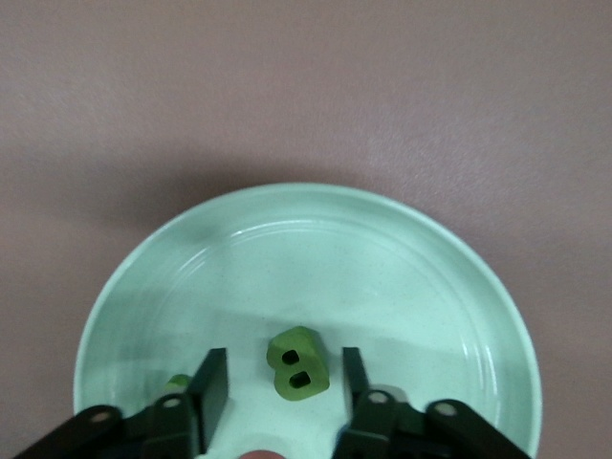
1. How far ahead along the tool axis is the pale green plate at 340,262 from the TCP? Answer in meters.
approx. 0.009 m
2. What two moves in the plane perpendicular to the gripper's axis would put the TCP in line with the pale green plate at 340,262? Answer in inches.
right 1.0 in; up 1.8 in
